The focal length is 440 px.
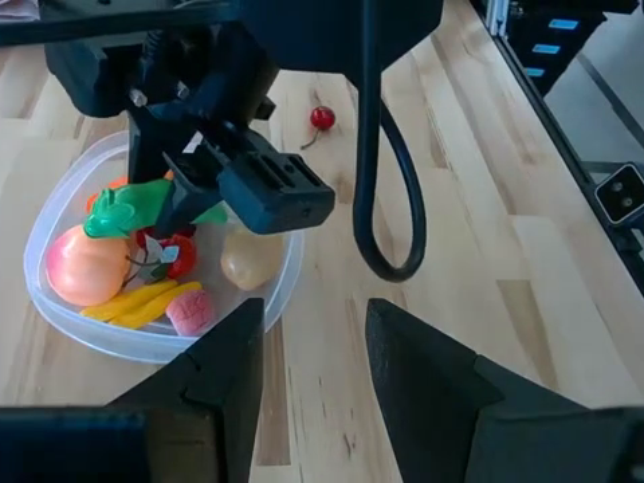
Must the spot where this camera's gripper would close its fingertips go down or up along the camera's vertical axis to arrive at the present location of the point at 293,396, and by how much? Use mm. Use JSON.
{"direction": "down", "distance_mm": 82}

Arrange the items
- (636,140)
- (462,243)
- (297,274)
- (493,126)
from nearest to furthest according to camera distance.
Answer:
(297,274), (462,243), (493,126), (636,140)

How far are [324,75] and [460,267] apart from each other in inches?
10.81

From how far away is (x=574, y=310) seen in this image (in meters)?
0.377

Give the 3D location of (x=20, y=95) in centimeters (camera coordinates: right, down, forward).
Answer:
(-29.1, -14.1, 39.4)

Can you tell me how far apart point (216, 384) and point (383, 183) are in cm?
37.6

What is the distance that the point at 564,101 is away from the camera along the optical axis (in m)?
2.302

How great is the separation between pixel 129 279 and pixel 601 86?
2876mm

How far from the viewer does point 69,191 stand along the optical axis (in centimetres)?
33.2

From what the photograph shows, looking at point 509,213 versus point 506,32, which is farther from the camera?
point 506,32

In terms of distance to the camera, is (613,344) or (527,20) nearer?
(613,344)

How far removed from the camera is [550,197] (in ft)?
1.496

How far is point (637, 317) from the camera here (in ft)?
1.262

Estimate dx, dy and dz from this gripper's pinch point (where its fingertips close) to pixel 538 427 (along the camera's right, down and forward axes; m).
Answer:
(0.023, 0.000, -0.061)

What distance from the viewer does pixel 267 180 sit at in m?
0.205

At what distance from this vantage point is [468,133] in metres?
0.495

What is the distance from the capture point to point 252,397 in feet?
0.279

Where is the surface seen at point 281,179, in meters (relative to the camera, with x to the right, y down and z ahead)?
(-0.020, -0.030, 0.207)

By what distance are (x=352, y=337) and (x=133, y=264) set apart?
163mm

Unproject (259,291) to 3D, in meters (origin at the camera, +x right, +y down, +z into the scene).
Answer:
(-0.047, 0.037, 0.318)

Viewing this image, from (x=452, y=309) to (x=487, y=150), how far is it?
21.2 cm

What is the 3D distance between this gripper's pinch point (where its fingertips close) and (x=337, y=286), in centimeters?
23.5

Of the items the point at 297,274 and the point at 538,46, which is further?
the point at 538,46

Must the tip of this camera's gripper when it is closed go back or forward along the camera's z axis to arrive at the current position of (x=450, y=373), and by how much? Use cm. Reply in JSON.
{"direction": "back", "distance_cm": 4.0}

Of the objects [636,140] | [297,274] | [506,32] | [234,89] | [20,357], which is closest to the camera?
[234,89]

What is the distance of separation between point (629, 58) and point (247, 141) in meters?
2.978

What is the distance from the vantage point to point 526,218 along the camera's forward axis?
1.418 ft
